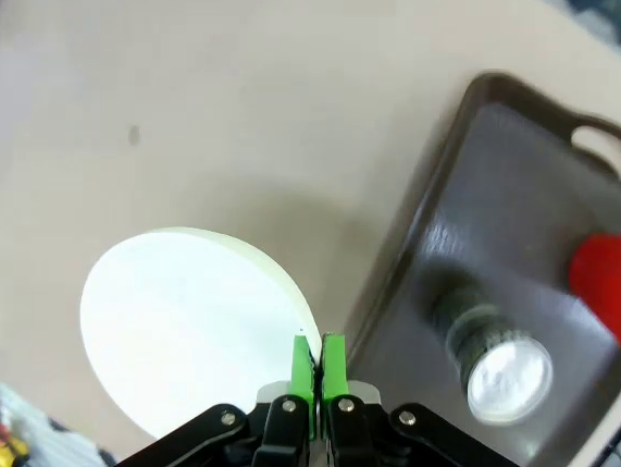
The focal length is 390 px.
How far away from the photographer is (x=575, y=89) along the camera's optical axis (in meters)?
0.26

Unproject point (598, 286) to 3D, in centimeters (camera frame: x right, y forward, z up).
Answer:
(21.1, 23.3, -3.7)

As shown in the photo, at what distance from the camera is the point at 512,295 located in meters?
0.30

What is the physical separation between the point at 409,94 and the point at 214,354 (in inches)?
8.92

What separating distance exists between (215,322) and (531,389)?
175 millimetres

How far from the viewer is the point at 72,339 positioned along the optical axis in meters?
0.35

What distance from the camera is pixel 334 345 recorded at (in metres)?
0.14

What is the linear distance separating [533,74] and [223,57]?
0.809 feet

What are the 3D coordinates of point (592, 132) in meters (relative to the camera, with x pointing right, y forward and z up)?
(0.237, 0.267, 0.089)

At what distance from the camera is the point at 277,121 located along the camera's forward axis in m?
0.29

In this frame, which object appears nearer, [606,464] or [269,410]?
[269,410]

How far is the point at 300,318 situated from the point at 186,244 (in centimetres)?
5.0

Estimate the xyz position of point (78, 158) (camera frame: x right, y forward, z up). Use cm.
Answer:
(-20.6, 30.7, 6.9)

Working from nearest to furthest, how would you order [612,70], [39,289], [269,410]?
[269,410], [612,70], [39,289]

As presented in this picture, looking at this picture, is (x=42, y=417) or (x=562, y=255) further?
(x=42, y=417)

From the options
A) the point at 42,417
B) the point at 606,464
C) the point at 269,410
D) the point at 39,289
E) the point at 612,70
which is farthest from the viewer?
the point at 606,464

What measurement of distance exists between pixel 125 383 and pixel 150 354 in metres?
0.02

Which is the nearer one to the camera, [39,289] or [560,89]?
[560,89]

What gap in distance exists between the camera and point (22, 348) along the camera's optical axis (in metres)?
0.36

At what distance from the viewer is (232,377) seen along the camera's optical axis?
0.546 feet

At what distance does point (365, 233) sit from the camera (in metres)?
0.30

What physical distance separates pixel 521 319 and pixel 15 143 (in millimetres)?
503

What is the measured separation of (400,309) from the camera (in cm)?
30.7
